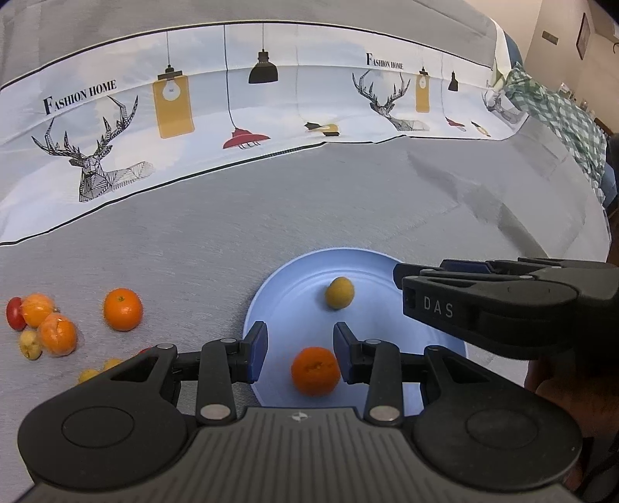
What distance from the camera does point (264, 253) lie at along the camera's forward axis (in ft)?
0.99

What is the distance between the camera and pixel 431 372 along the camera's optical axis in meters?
0.08

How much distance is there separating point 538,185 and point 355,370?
0.83 m

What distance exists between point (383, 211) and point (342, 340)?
0.950ft

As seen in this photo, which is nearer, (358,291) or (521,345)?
(521,345)

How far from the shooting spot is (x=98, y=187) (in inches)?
13.04

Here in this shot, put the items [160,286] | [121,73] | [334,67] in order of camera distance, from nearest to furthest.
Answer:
[160,286] < [121,73] < [334,67]

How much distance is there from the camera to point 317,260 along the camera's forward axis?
28.0 cm

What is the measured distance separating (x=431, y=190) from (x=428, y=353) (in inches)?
15.93

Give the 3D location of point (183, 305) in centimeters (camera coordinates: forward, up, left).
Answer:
(25.2, -4.3, 11.2)

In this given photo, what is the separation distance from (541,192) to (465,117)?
35.7 centimetres

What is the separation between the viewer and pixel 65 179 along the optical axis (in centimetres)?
32.6

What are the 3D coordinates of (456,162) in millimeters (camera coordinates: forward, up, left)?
(523, 203, -325)

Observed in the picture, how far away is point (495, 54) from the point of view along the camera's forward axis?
2.333 feet

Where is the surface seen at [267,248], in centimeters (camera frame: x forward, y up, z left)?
(30.8, 1.1, 3.8)

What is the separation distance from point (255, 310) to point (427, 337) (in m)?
0.17

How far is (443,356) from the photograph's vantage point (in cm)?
8.6

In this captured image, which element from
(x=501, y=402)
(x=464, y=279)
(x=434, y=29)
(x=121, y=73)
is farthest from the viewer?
(x=434, y=29)

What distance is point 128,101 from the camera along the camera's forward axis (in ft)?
1.15

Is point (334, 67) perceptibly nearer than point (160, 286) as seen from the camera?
No

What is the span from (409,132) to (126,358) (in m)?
0.66

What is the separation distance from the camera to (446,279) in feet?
0.41

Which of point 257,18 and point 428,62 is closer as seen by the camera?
point 257,18
